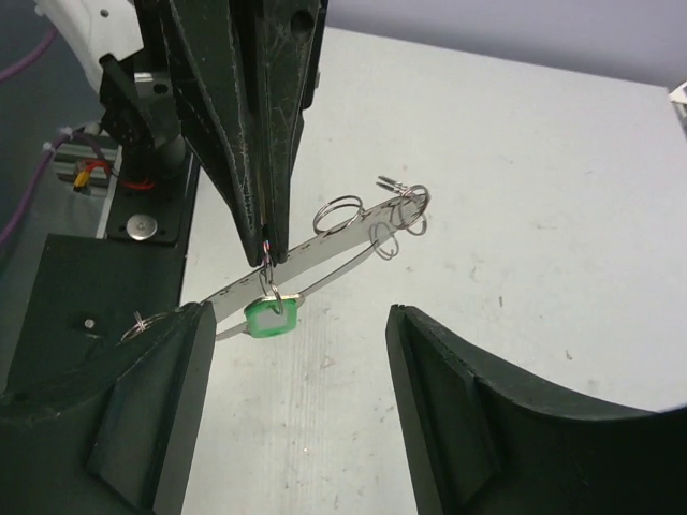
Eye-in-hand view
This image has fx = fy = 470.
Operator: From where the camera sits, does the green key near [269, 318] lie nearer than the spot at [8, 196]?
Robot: yes
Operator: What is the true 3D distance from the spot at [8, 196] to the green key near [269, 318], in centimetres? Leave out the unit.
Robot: 40.9
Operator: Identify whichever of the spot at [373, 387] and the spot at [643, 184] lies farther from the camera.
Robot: spot at [643, 184]
